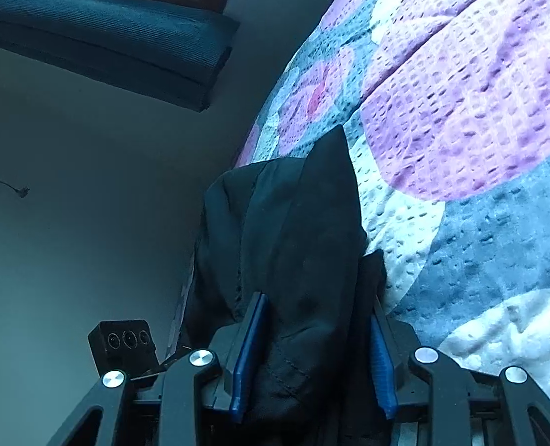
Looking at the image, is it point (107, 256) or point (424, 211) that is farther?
point (107, 256)

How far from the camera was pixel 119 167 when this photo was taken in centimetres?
118.5

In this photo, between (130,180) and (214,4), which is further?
(130,180)

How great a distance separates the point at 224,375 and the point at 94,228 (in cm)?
128.3

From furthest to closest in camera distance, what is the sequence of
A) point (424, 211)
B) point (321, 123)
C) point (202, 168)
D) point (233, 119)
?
point (202, 168), point (233, 119), point (321, 123), point (424, 211)

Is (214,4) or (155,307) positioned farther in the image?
(155,307)

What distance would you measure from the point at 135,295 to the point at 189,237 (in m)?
0.35

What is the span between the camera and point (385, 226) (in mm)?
147

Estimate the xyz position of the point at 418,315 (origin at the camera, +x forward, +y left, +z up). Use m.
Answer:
(0.107, -0.055, -0.037)

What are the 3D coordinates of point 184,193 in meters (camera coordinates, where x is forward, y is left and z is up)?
(1.319, 0.403, 0.127)

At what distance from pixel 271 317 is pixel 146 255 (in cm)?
123.7

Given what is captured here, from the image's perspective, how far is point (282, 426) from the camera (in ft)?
0.29

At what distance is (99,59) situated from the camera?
603 millimetres

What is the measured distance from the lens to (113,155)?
1.18 metres

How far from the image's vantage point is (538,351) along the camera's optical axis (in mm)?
54

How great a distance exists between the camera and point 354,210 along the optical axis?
11.4cm

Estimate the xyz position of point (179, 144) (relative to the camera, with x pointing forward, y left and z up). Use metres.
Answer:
(1.114, 0.373, 0.297)

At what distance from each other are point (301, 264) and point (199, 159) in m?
1.15

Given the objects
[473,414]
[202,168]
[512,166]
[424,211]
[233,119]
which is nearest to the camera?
[473,414]

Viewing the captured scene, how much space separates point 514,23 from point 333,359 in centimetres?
15.7

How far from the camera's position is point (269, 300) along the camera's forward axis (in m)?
0.12

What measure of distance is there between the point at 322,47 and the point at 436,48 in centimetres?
22.5

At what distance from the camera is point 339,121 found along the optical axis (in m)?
0.23
